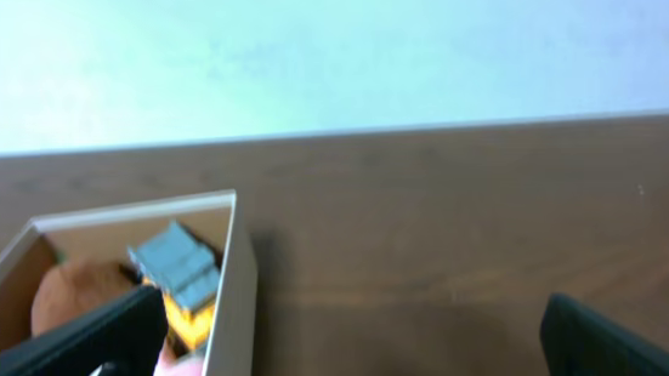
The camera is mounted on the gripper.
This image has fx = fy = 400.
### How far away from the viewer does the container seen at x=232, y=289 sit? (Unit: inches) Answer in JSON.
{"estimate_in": 11.8}

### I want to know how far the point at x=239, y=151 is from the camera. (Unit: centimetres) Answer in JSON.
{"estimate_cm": 63.9}

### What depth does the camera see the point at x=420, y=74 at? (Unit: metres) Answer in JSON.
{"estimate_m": 0.582}

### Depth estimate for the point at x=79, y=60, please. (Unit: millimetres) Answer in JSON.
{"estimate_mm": 580}

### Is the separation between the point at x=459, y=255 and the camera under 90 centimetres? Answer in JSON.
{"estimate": true}

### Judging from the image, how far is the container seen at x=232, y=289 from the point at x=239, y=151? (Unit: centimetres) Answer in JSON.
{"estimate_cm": 37.3}

